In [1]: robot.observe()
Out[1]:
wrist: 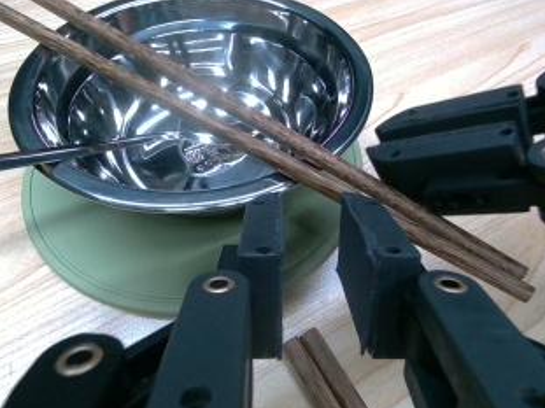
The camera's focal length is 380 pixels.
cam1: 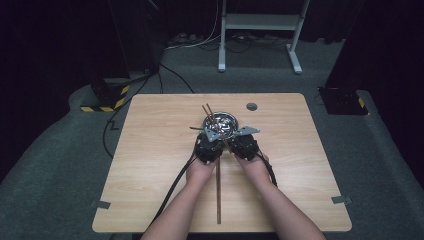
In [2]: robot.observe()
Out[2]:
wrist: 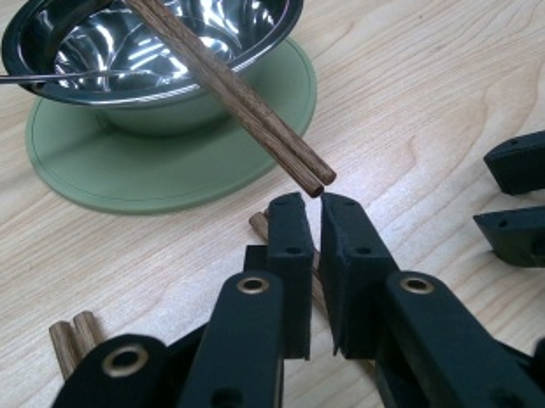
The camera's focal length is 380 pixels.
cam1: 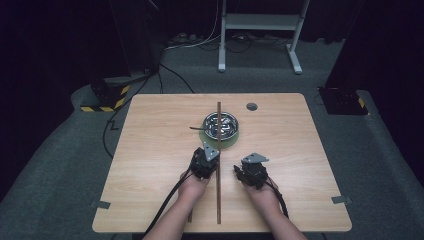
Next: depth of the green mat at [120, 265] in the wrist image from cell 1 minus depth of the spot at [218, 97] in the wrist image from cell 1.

about 30 mm

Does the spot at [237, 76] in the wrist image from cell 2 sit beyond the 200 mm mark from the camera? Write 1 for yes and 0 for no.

0

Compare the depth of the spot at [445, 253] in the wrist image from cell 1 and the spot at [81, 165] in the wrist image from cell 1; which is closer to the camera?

the spot at [445, 253] in the wrist image from cell 1

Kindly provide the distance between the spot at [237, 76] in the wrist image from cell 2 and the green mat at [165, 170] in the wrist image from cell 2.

about 67 mm

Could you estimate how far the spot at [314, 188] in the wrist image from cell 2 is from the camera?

about 95 mm

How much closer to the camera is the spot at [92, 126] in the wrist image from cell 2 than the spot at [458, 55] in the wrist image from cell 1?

50 mm

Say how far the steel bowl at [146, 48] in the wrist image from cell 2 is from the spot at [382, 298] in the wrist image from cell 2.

about 203 mm

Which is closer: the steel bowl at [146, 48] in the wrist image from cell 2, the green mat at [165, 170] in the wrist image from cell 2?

the green mat

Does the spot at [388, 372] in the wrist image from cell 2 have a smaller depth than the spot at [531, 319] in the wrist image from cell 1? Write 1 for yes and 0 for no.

1

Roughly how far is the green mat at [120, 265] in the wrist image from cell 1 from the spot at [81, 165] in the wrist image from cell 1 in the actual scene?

about 46 mm

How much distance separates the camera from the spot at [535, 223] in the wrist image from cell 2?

about 123 mm

